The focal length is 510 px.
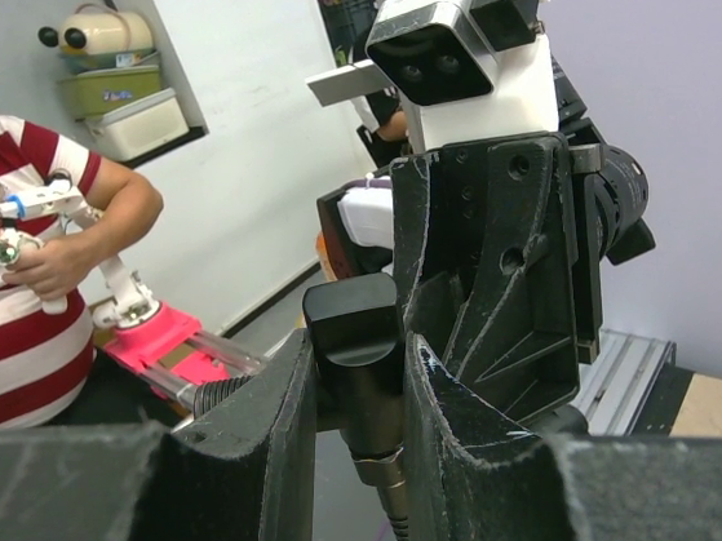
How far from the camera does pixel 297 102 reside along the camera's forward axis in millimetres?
2593

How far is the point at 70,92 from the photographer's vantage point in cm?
204.4

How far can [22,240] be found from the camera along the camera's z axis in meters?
0.794

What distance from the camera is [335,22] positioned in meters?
2.768

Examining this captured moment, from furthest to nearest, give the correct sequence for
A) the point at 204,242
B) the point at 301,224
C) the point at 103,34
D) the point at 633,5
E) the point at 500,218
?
the point at 301,224, the point at 204,242, the point at 103,34, the point at 633,5, the point at 500,218

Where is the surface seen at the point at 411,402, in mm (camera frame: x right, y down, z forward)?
(11, 28, 106)

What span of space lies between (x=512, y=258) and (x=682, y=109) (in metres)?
0.465

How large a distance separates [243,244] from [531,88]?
2380 millimetres

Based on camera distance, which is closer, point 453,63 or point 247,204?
point 453,63

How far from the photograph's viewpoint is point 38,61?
2.006 meters

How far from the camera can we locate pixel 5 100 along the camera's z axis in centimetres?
195.8

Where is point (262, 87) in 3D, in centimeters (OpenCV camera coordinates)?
(-47.0, -87.7, 244.4)

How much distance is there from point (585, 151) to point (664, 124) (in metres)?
0.444

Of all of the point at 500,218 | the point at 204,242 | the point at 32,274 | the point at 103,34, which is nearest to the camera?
the point at 500,218

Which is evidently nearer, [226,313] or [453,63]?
[453,63]

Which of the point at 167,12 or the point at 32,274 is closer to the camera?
the point at 32,274

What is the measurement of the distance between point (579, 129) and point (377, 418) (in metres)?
0.188

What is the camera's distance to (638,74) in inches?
20.58

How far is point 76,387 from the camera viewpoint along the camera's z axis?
1.008 m

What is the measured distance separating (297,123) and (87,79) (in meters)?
0.972

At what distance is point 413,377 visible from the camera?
0.105m

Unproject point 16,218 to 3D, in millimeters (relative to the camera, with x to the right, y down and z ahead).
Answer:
(-555, -83, 816)

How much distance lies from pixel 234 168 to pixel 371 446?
238.7 cm
